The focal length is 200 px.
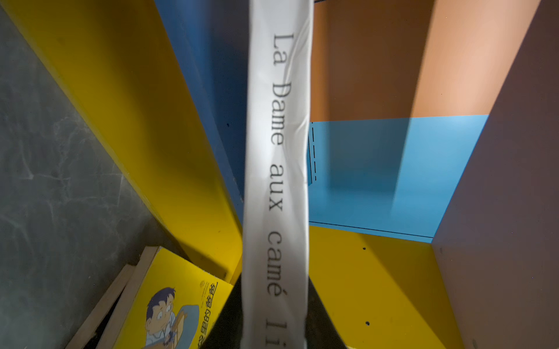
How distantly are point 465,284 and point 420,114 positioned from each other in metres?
0.27

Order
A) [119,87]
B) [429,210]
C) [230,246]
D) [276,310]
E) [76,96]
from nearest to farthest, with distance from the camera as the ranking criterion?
[276,310] → [76,96] → [119,87] → [230,246] → [429,210]

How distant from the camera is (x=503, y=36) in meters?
0.29

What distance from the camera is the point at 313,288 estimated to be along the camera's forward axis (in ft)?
0.26

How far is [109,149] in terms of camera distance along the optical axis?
19.8cm

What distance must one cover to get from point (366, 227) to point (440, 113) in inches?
13.29

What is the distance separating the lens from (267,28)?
0.07 meters

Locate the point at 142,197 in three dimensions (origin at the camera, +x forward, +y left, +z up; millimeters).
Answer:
(233, 155, -31)

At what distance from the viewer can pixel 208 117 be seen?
0.435 feet

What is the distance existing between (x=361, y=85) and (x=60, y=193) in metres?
0.45

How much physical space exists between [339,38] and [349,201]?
1.216 feet

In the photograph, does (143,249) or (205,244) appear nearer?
(143,249)

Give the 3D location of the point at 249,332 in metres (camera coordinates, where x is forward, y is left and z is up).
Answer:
(0.069, 0.008, -0.054)

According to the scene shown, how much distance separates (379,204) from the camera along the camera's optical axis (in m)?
0.52

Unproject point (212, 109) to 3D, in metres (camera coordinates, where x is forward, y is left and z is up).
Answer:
(0.131, 0.040, 0.037)

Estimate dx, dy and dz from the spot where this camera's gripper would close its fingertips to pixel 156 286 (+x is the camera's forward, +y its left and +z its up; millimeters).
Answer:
(122, 128, -72)

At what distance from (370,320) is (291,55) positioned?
39.3 centimetres

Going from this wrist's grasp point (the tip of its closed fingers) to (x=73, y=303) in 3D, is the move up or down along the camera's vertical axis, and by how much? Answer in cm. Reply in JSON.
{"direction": "down", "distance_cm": 6.5}

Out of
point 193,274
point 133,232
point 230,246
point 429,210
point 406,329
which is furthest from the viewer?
point 429,210

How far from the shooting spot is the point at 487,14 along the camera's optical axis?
28.2 cm

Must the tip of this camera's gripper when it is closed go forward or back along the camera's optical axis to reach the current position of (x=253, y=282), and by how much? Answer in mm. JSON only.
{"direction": "back", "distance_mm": 25}

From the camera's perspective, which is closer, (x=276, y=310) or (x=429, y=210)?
(x=276, y=310)

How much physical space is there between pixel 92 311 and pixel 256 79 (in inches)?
10.41

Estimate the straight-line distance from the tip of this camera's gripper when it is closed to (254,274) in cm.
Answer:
3.0

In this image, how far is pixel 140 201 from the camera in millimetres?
235

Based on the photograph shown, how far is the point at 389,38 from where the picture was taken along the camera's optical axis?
0.33 meters
